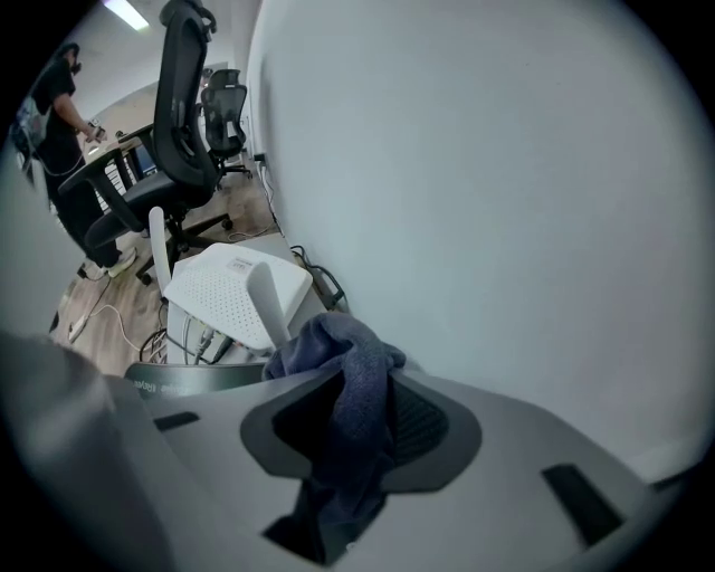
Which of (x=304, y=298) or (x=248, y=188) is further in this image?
(x=248, y=188)

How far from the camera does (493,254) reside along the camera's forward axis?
0.249 ft

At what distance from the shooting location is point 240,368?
11.1 centimetres

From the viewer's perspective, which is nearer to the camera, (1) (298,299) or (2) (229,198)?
(1) (298,299)

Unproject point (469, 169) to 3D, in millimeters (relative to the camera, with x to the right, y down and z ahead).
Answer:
(56, -62, 69)

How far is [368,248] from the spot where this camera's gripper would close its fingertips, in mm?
120

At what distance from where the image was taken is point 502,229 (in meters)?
0.068

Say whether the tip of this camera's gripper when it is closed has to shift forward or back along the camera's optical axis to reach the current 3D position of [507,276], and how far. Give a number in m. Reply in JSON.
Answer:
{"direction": "back", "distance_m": 0.034}

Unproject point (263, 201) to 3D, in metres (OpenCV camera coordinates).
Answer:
(-0.793, -0.689, 1.158)

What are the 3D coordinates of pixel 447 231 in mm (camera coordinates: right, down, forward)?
(53, -35, 96)

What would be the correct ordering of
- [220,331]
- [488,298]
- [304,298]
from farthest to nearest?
1. [304,298]
2. [220,331]
3. [488,298]

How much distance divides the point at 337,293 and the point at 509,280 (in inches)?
9.37

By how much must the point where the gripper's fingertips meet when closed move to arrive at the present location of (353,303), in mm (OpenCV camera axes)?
(-6, -27, 163)

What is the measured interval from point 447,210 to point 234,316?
20.8 cm

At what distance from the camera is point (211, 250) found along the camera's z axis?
0.652 ft

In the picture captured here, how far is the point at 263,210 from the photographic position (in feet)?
3.511

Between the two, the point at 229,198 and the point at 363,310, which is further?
the point at 229,198

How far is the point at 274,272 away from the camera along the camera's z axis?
0.198 meters

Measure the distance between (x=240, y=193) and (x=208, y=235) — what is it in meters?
0.702

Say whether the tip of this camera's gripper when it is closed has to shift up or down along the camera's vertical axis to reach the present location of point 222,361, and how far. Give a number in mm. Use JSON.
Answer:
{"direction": "down", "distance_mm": 21}

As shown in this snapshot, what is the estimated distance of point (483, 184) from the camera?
67mm

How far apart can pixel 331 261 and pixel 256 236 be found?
2.781 ft

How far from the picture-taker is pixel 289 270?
0.205 metres

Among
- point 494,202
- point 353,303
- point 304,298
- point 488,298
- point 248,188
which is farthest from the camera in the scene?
point 248,188

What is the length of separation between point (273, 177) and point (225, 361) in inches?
27.99

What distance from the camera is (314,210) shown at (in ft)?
0.926

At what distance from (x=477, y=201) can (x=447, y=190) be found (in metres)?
0.020
